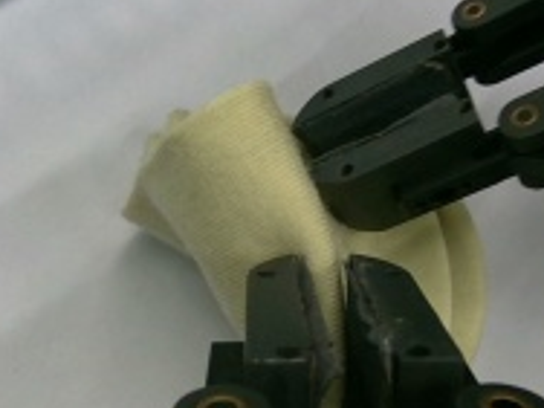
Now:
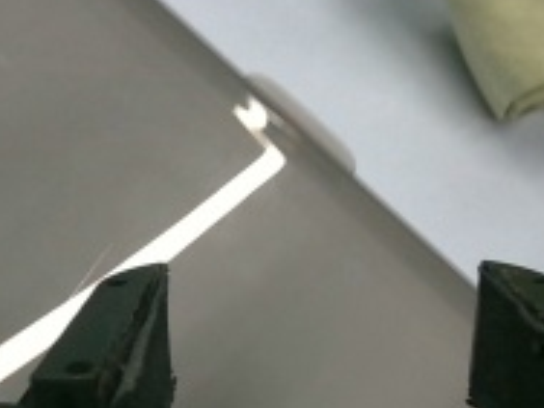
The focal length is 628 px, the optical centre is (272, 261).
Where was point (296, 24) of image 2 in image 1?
[64, 288]
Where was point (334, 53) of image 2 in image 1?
[121, 327]
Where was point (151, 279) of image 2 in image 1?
on the gripper
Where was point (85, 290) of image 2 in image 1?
out of view
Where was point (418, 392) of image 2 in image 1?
out of view
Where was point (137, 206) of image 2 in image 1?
out of view
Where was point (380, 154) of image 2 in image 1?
out of view
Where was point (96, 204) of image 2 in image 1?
out of view
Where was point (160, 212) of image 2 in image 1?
out of view
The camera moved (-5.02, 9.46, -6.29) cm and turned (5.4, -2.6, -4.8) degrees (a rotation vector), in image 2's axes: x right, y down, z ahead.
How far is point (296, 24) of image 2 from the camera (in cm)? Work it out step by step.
Match in image 1: (64, 288)
Lens distortion: small
Without the rotation = (64, 288) rotated by (-5.4, 2.6, 4.8) degrees = (90, 331)
Shift in y = 331 − 24 = 307 px
Pixels from centre = 331 − 261 = 70 px
Depth = (focal length × move down − pixels from centre × move ahead) ÷ shift = (628 × 9.46 − 70 × (-6.29)) ÷ 307 = (5940.88 − (-440.3)) ÷ 307 = 6381.18 ÷ 307 = 20.8 cm
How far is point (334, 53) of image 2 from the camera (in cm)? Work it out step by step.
Match in image 1: (121, 327)
Lens distortion: small
Without the rotation = (121, 327) rotated by (-5.4, 2.6, 4.8) degrees = (142, 375)
Shift in y = 375 − 53 = 322 px
Pixels from centre = 375 − 261 = 114 px
Depth = (focal length × move down − pixels from centre × move ahead) ÷ shift = (628 × 9.46 − 114 × (-6.29)) ÷ 322 = (5940.88 − (-717.06)) ÷ 322 = 6657.94 ÷ 322 = 20.7 cm
